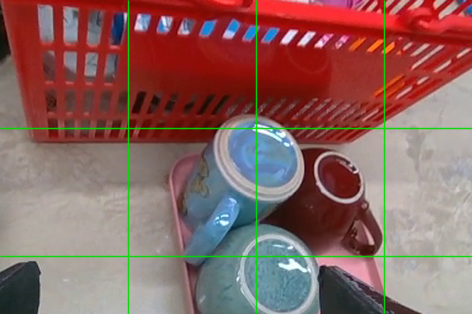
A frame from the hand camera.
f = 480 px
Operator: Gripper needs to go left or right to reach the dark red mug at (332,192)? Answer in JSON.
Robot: {"answer": "right"}
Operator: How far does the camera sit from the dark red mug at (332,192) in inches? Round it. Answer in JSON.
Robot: {"answer_in": 18}
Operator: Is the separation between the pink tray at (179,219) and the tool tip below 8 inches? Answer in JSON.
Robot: {"answer": false}
